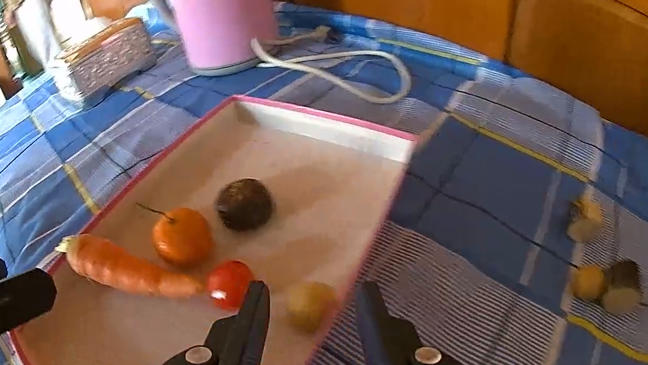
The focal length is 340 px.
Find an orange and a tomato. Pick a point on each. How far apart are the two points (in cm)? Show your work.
Orange: at (182, 233), depth ≈ 20.9 cm
Tomato: at (228, 281), depth ≈ 19.0 cm
Offset in the image plane ≈ 4.4 cm
Depth offset = 20.9 − 19.0 = 1.9 cm
Distance = √(offset in the image plane² + depth offset²) = √(4.4² + 1.9²) = 4.8 cm
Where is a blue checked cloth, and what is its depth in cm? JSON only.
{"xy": [472, 256], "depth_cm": 22.2}
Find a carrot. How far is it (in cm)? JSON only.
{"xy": [92, 256], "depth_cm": 18.8}
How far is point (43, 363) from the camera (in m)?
0.16
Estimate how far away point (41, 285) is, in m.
0.10
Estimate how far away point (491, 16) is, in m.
0.36
